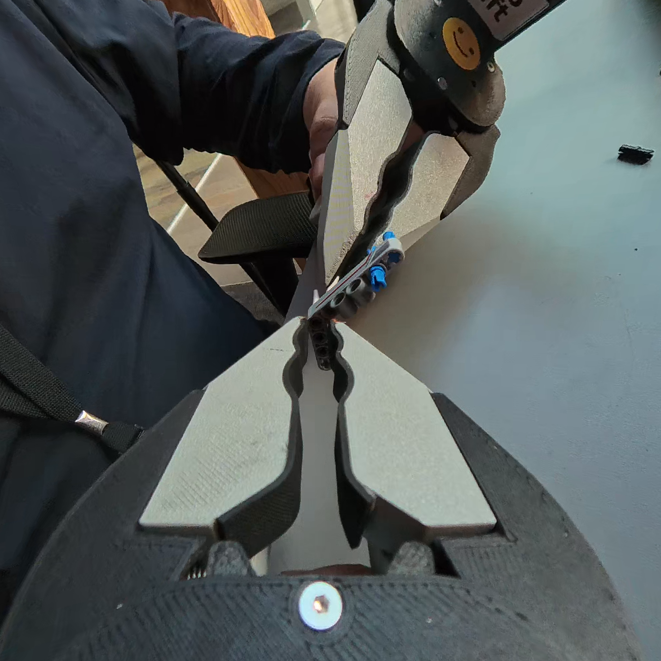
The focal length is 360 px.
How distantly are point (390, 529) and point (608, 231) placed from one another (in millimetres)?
201

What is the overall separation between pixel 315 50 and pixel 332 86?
0.079 metres

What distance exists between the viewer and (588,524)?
12.3 cm

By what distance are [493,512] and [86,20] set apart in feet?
1.267

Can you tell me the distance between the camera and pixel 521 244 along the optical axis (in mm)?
209

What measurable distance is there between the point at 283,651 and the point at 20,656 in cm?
3.5

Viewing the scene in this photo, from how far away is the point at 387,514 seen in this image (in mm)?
65

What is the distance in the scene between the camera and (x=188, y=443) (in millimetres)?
77

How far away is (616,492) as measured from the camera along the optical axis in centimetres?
12.6

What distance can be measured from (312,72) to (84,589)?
30.4 centimetres

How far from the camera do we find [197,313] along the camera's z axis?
0.293 meters

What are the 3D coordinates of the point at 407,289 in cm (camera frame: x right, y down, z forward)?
(4.5, -2.3, 22.3)

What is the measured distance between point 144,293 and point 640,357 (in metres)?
0.282

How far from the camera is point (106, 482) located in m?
0.067

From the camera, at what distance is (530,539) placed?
0.061 meters

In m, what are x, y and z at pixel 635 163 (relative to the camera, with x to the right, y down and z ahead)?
(0.165, -0.089, 0.211)

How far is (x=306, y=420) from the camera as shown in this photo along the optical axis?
0.195 m

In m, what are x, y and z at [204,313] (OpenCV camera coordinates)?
(-0.106, -0.012, 0.299)
